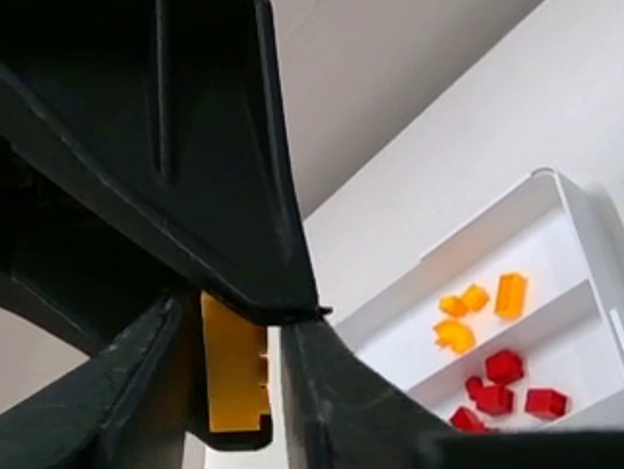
what depth is the spot at pixel (18, 64) at
In cm, please. Number only.
Answer:
15.0
what depth is the spot at pixel (254, 117) at
In cm, please. Number only.
Answer:
15.6
what depth is the spot at pixel (485, 152) at
In cm, please. Number only.
Answer:
68.3
what depth is the spot at pixel (466, 243) at
In cm, please. Number only.
Answer:
60.8
what depth is the spot at pixel (231, 247) at
In cm, please. Number only.
Answer:
13.2
what depth is the spot at pixel (404, 380) at
In cm, please. Number only.
Answer:
63.3
